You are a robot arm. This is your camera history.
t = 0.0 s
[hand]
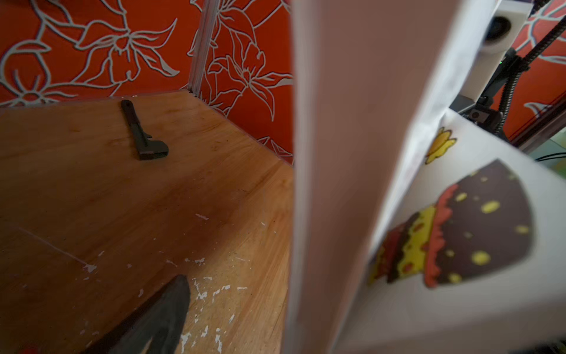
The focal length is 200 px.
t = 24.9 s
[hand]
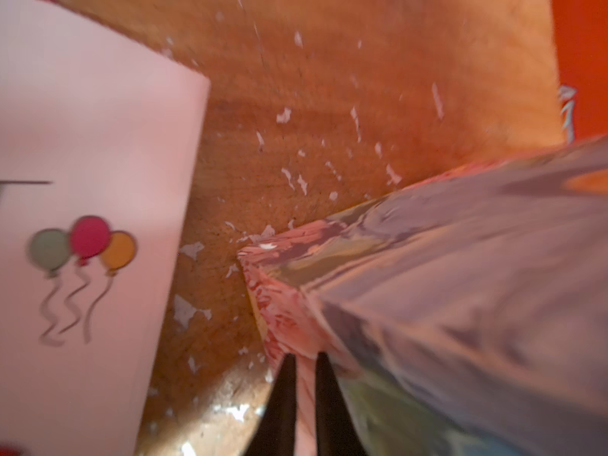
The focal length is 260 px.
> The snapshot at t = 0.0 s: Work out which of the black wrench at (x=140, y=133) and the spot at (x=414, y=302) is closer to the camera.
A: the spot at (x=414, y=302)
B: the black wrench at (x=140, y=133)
A
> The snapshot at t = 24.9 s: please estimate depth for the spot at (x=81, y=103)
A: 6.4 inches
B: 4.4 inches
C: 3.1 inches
C
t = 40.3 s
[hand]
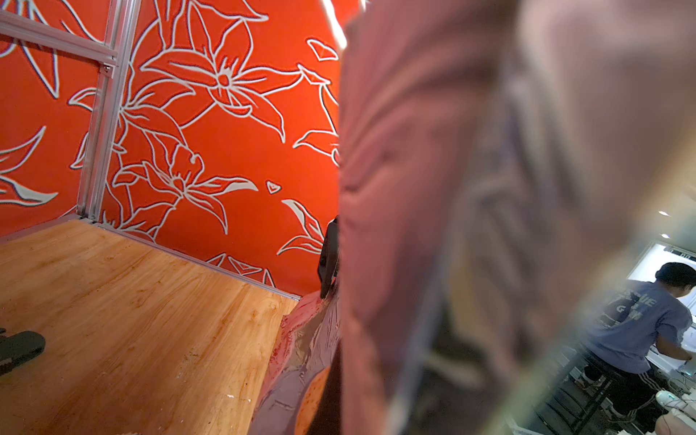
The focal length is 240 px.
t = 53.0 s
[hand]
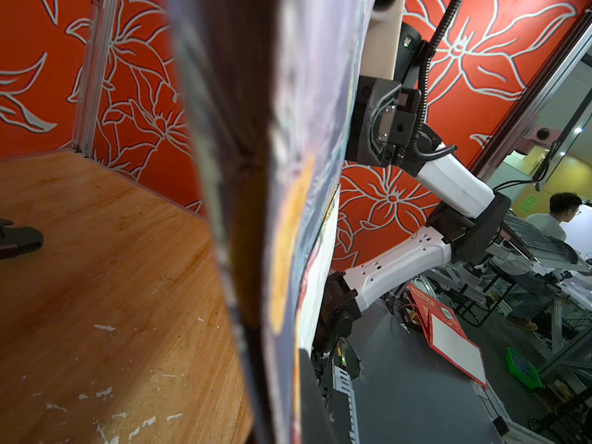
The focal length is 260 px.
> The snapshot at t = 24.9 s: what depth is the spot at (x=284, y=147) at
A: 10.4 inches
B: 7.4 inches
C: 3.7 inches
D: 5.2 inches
D
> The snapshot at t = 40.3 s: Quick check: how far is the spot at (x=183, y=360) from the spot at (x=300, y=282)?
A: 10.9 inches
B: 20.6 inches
A
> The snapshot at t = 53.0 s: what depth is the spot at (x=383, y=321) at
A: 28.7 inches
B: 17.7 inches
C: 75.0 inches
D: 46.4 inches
A
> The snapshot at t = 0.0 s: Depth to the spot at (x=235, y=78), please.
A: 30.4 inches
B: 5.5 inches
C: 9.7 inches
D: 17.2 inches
A
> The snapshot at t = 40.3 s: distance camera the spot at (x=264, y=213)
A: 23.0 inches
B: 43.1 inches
A
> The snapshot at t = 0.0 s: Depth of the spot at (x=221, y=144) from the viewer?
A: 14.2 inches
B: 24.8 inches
B
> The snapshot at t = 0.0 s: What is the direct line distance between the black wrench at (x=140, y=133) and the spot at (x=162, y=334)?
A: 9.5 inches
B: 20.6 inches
B
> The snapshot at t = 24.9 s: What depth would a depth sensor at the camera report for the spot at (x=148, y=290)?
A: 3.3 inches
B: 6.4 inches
A
